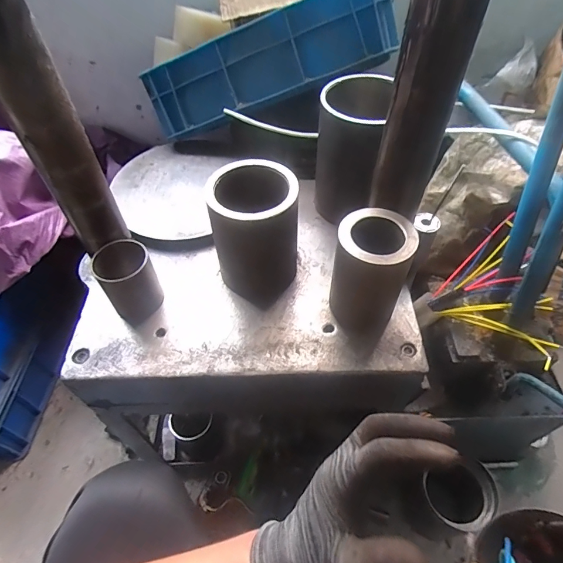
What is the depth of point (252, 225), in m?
0.461
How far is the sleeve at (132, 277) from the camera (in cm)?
52.6
